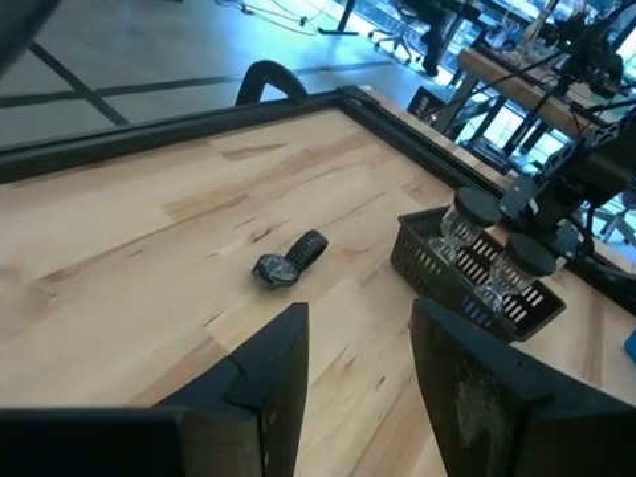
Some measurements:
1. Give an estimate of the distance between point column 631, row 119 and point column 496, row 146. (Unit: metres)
2.751 m.
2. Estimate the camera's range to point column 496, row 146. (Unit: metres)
3.025 m.
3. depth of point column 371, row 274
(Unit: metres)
0.420 m.
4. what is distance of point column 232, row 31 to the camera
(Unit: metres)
3.480 m.
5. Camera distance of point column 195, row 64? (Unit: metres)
2.750 m.
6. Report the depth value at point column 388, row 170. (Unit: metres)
0.610 m.
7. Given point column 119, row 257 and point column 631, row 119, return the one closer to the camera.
Point column 119, row 257.
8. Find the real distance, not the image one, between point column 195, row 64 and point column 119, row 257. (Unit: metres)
2.753 m.
